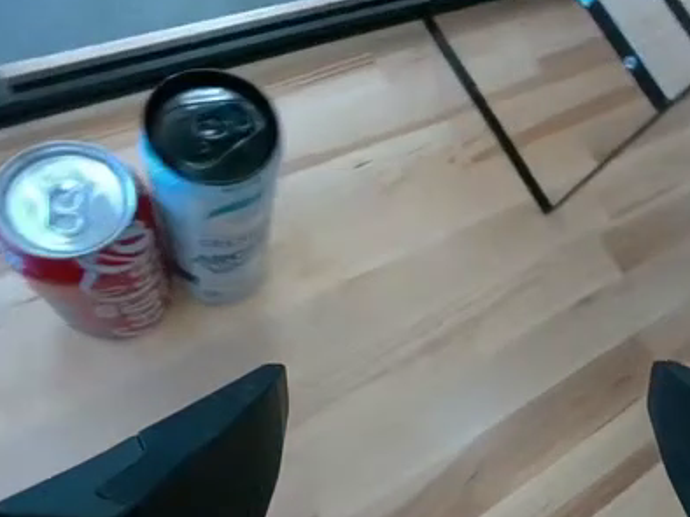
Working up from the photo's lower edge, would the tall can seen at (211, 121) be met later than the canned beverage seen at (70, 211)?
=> yes
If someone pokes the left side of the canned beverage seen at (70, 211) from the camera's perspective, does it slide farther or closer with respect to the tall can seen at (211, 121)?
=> closer
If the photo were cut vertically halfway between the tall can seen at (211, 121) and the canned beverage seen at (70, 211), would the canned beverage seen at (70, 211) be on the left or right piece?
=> left
